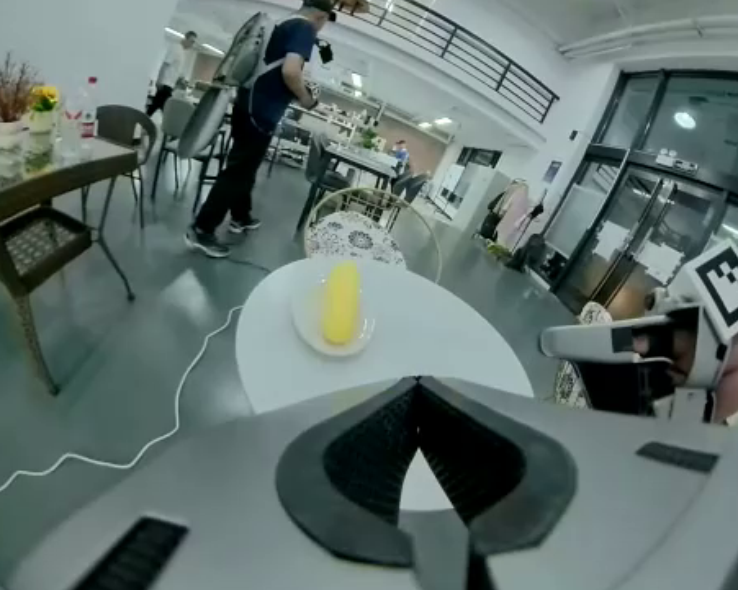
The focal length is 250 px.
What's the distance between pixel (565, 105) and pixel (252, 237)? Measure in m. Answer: 6.15
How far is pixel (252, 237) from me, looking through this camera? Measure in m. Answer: 1.79
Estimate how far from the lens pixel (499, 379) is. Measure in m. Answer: 0.39
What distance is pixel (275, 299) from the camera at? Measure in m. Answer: 0.37
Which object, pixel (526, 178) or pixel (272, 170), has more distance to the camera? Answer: pixel (526, 178)
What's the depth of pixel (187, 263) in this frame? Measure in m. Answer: 1.30
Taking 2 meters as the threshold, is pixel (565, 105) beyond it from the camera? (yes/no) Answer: yes
